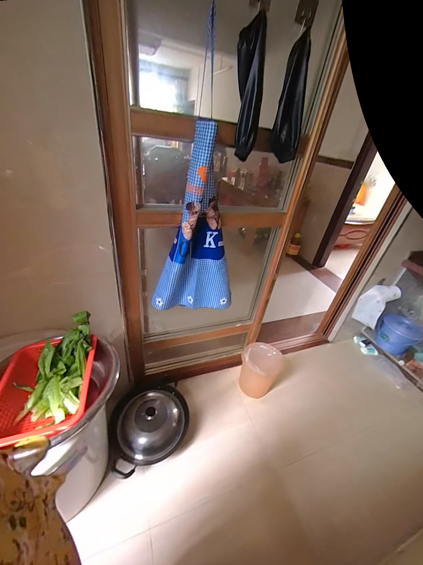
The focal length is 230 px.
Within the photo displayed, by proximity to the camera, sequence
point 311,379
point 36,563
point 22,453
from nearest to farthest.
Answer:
1. point 36,563
2. point 22,453
3. point 311,379

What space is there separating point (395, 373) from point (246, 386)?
1.078m

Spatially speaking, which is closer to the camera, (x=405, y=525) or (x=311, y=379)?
(x=405, y=525)

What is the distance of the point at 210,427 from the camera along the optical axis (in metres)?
1.205

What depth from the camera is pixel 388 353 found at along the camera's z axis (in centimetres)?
166.4

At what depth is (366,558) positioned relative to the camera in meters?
0.850

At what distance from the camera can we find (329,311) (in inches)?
71.26

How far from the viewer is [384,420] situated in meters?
1.387

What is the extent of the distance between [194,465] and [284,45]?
161.1 cm

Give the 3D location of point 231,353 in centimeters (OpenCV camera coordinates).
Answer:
(13.3, 46.6, 150.6)

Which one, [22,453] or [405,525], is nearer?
[22,453]

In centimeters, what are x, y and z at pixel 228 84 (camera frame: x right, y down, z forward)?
(5.7, -64.9, 75.7)

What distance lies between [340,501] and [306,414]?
367 millimetres

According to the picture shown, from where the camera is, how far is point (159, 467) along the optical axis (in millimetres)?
1018

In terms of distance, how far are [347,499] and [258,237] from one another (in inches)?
89.13

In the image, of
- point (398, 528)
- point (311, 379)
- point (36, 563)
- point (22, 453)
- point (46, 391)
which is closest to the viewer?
point (36, 563)

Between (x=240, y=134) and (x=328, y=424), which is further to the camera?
(x=328, y=424)

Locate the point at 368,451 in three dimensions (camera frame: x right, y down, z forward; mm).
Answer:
(839, 903, 1230)

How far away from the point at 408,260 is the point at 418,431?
102.9cm

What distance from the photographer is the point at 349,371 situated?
63.29 inches

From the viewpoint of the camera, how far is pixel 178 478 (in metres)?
1.012

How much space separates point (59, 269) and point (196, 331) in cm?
84.1

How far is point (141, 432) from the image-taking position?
1.044m
